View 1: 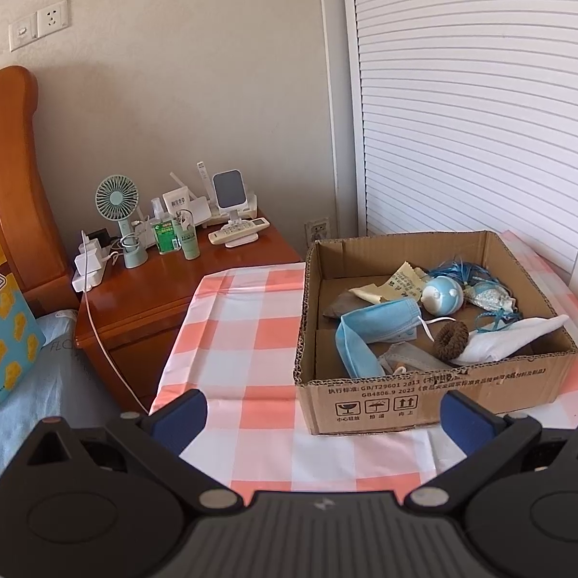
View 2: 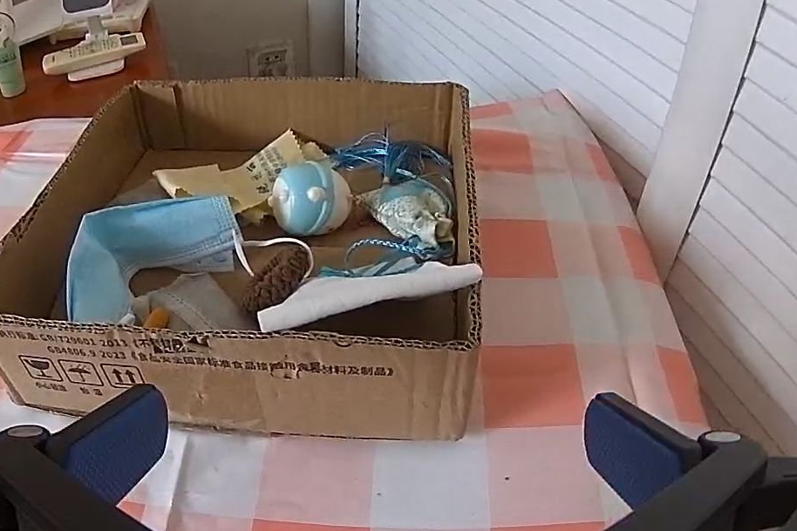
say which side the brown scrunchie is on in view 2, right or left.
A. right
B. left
B
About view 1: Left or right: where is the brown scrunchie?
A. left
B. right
B
